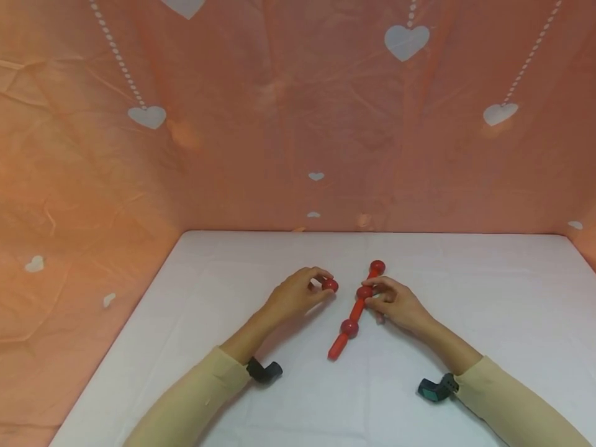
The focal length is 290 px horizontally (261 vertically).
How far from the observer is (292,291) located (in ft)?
1.70

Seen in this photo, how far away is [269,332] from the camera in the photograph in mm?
480

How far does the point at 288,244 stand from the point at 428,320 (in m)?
0.40

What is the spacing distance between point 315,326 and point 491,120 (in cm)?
54.0

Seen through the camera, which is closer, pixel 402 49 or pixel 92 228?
pixel 402 49

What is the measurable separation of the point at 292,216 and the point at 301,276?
0.716 feet

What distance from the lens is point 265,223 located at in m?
0.76

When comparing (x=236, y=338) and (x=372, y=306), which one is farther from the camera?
(x=372, y=306)

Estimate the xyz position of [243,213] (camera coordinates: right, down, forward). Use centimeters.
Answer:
(-13.0, -2.7, 73.2)

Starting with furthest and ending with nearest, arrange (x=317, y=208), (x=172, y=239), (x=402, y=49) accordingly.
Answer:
(x=172, y=239), (x=317, y=208), (x=402, y=49)

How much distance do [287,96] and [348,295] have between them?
0.45m

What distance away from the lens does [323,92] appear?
452 millimetres

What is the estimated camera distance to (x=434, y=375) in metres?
0.47

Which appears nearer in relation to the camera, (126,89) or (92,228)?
(126,89)

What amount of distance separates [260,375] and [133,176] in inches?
18.42

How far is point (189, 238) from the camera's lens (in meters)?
0.81

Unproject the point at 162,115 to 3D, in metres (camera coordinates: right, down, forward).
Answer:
(-0.234, -0.209, 0.536)

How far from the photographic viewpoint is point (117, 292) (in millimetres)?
619

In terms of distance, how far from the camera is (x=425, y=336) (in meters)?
0.48

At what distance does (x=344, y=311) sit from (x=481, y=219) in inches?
16.81

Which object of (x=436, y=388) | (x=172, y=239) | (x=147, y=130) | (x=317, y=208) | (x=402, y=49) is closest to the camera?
(x=402, y=49)

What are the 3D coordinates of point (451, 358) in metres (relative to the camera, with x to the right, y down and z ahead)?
(0.245, 0.242, 0.450)

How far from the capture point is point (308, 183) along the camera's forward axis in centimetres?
61.3
